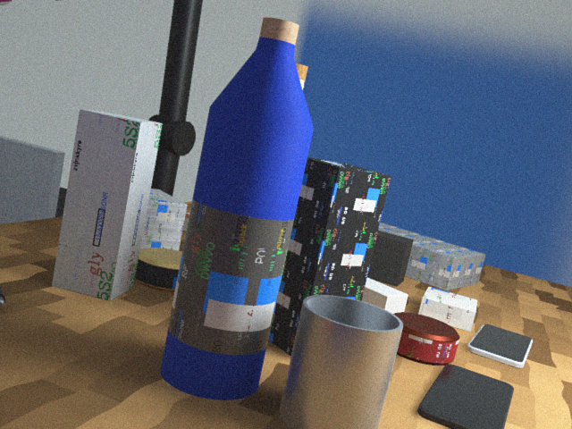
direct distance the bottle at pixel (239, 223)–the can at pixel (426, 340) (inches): 12.3
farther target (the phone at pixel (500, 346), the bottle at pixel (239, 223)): phone
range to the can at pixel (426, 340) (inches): 27.6
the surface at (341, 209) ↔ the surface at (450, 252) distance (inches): 23.0
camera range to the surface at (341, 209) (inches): 24.6
